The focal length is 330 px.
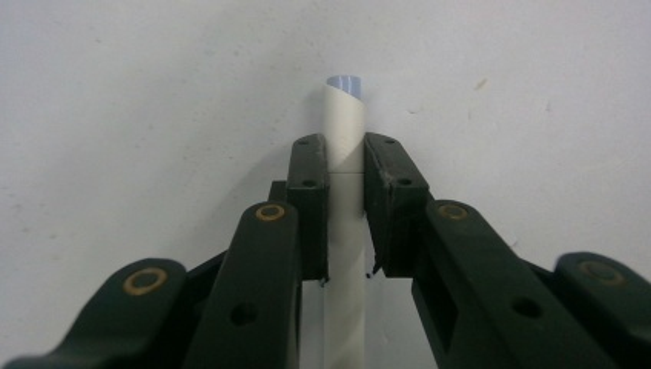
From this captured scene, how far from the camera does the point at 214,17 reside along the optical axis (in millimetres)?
109

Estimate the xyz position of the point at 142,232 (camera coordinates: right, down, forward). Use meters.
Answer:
(-0.061, 0.016, 0.110)

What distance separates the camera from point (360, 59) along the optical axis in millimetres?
109

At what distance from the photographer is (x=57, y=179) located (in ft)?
0.360

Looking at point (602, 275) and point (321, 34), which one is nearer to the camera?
point (602, 275)

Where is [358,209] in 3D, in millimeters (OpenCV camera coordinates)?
(10, 8, 98)

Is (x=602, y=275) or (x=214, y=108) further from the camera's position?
(x=214, y=108)

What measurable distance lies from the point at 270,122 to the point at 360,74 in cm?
3.3

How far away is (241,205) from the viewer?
0.360 feet

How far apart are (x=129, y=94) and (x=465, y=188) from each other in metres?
0.115

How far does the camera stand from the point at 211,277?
0.072 meters

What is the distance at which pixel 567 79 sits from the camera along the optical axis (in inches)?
4.28

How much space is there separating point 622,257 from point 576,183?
3.0 cm

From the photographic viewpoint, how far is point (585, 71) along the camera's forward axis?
0.109m

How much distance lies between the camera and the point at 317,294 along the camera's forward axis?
0.105 meters

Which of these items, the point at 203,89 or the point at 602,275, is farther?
the point at 203,89

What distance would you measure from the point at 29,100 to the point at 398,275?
130mm
